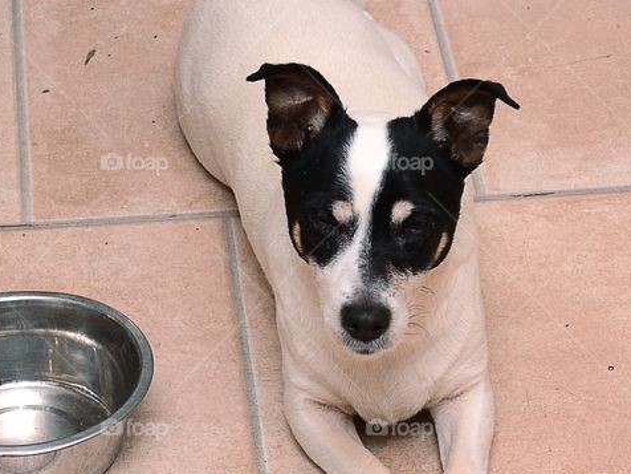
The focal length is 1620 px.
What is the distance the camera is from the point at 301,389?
302 cm

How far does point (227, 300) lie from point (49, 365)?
1.30 ft

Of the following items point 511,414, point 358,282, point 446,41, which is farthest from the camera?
point 446,41

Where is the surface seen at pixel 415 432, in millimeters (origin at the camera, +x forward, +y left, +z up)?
(3114, -193, -376)

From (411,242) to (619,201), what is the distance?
1025 mm

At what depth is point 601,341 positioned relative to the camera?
3.27 meters

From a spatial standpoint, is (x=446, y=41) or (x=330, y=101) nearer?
(x=330, y=101)

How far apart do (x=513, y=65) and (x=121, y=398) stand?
137 centimetres

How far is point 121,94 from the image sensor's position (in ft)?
12.5

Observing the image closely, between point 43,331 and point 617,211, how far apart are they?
1.27m

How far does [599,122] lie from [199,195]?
3.12 ft

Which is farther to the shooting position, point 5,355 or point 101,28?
point 101,28

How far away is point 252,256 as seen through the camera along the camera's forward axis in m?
3.44

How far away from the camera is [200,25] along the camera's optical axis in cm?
359

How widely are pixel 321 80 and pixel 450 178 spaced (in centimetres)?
27

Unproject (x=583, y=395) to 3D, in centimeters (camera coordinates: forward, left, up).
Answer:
(317, -53, -31)

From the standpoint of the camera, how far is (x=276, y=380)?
3.21m

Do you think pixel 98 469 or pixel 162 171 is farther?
pixel 162 171

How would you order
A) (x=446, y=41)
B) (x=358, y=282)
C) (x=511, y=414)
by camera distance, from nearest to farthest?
(x=358, y=282) < (x=511, y=414) < (x=446, y=41)

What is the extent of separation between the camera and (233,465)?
3.06m

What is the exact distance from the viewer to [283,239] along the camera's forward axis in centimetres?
302

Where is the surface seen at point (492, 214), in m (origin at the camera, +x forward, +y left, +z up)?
(3.53, -0.39, 0.05)

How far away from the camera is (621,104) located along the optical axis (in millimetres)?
3798
